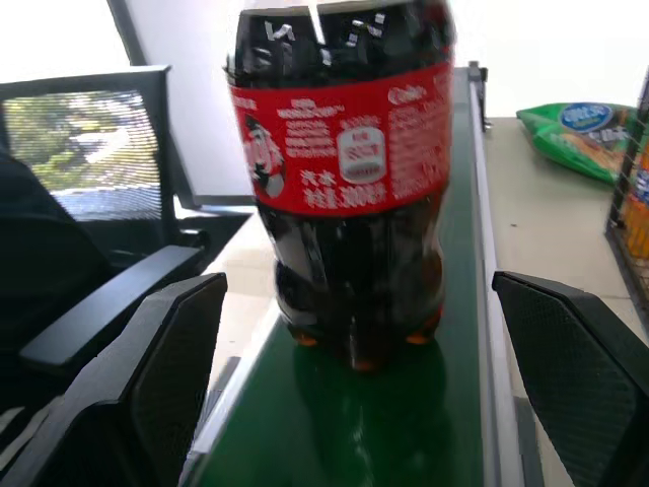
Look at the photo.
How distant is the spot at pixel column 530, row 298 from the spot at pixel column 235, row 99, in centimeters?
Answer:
Approx. 8.6cm.
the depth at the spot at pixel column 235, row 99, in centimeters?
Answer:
Approx. 10.5cm.
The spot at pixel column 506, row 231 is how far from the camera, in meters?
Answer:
Approx. 0.331m.
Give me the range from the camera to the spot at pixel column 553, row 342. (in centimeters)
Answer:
Approx. 7.7cm.
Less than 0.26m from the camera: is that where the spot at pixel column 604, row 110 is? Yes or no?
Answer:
No.
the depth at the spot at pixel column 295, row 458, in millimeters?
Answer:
Approx. 115mm.
